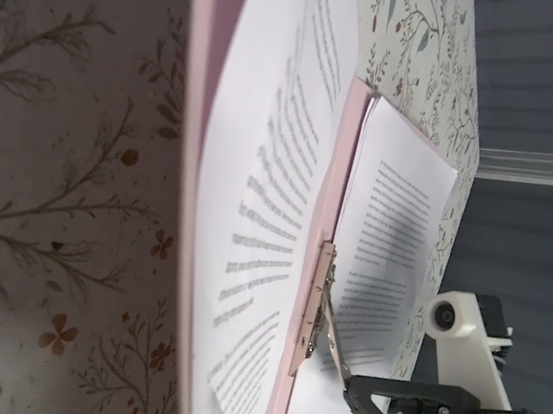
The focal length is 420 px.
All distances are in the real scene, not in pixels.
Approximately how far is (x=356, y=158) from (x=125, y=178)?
0.210m

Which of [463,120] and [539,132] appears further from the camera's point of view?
[539,132]

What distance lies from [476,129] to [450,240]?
6.74 inches

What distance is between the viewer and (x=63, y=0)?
4.70 inches

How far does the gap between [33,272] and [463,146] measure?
0.685 metres

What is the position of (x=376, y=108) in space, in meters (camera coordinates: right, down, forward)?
(0.069, -0.065, 0.344)

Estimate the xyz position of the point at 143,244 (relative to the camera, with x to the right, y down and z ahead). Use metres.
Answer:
(-0.053, 0.014, 0.161)

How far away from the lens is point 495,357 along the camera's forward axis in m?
0.346

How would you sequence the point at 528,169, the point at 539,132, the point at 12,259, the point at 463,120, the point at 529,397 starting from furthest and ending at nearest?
the point at 528,169
the point at 539,132
the point at 529,397
the point at 463,120
the point at 12,259

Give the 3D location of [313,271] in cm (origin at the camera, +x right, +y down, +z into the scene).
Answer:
(2.3, 4.2, 29.0)

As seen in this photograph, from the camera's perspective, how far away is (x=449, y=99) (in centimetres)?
56.4

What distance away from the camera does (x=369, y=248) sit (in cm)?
38.7

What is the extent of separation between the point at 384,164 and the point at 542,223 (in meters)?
0.610

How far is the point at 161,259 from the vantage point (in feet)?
0.560

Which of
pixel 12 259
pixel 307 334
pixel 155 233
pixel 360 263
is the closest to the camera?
pixel 12 259

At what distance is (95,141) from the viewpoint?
0.135 meters

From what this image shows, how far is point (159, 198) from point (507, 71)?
2.280 feet

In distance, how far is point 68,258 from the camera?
130 millimetres

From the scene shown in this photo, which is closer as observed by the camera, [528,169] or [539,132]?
[539,132]

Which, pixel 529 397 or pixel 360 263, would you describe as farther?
pixel 529 397

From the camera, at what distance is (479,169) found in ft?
3.059

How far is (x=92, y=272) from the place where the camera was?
13.9 cm

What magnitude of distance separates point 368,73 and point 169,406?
0.252 metres
